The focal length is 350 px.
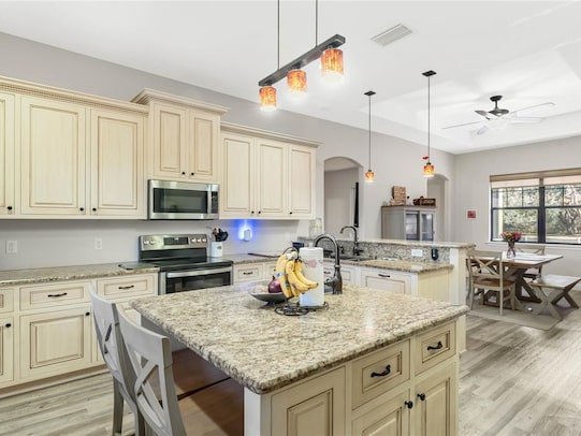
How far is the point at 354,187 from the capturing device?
24.6 feet

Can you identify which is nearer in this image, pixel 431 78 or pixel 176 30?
pixel 176 30

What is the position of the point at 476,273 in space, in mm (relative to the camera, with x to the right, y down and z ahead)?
(2626, 786, 5065)

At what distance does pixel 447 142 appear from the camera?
7.12 m

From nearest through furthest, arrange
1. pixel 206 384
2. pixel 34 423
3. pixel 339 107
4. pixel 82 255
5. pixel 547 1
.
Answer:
pixel 206 384 < pixel 34 423 < pixel 547 1 < pixel 82 255 < pixel 339 107

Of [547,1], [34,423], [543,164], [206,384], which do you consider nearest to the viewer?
[206,384]

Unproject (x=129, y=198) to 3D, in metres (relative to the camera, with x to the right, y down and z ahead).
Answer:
(-1.49, -0.18, 3.14)

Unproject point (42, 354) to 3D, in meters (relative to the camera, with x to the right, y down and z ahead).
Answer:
(-1.86, 1.02, 2.51)

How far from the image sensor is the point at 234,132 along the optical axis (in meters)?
3.94

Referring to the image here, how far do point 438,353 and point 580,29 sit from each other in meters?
2.99

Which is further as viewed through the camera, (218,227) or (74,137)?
(218,227)

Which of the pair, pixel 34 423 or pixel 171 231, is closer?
pixel 34 423

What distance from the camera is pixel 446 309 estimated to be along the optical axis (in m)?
1.69

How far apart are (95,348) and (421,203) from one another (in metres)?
5.68

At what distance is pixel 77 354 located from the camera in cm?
266

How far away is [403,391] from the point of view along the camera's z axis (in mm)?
1385

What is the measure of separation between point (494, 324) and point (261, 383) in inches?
175

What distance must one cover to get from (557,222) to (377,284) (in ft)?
17.7

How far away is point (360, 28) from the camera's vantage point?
9.48ft

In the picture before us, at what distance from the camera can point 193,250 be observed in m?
3.86

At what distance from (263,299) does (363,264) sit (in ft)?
6.63

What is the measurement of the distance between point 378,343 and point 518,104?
565cm

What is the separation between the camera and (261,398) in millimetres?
935
